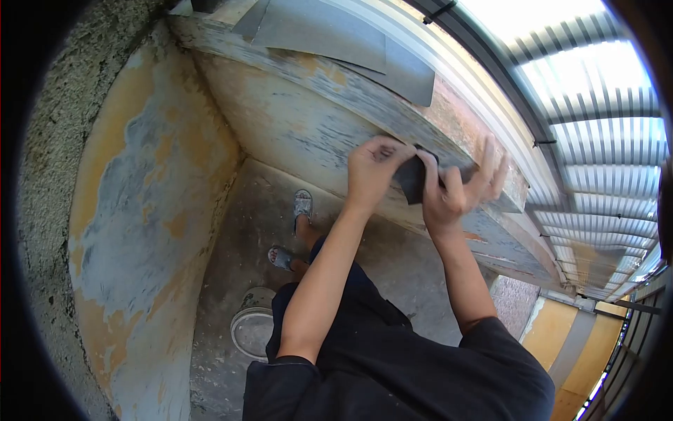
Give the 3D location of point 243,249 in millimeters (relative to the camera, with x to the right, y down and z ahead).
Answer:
(-618, 233, 1197)

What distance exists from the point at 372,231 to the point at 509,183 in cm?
126.7

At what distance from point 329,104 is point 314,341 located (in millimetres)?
377

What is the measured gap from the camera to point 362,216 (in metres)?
0.31

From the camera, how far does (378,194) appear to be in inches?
12.07

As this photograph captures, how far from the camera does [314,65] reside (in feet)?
0.64

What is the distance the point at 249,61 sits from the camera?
0.21 m

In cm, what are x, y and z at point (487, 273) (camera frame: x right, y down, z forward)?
(169.6, 74.2, 208.7)

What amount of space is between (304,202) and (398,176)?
0.91m

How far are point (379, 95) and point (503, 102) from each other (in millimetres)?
157

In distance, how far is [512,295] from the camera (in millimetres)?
2611

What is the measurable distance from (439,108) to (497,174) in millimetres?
112

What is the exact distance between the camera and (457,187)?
0.26 meters

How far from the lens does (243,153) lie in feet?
3.30

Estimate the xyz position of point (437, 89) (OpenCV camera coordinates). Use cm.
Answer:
(11.7, -15.4, 22.3)

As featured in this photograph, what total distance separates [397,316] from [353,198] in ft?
1.17

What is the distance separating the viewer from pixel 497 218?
0.48 meters

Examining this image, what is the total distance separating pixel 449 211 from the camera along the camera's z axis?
0.903ft

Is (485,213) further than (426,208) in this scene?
Yes
